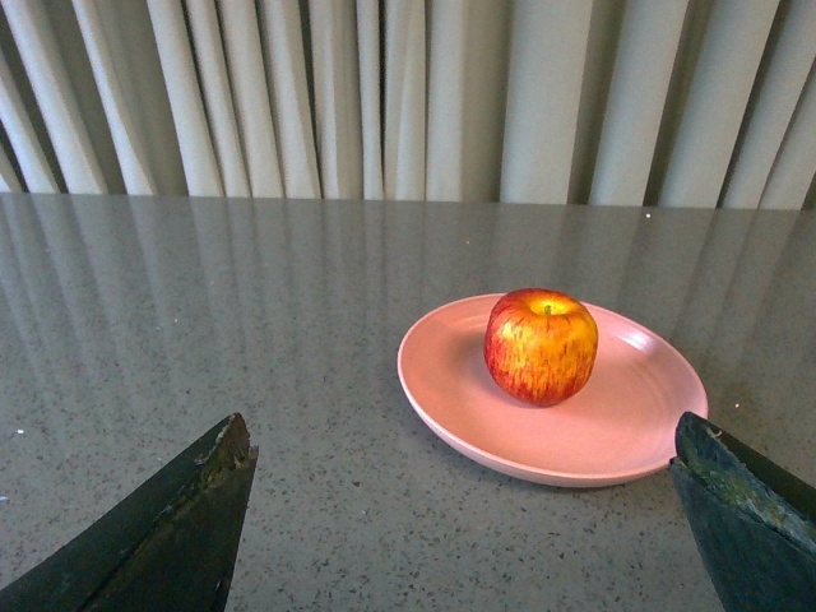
What gripper opening do I need for the apple? I need it in centimetres. Reply in plain English. Looks like 6.7 cm.
Work out how far the plate is from the camera's viewpoint. I need it in centimetres. Reply in plain English. The camera is 31.1 cm from the plate.
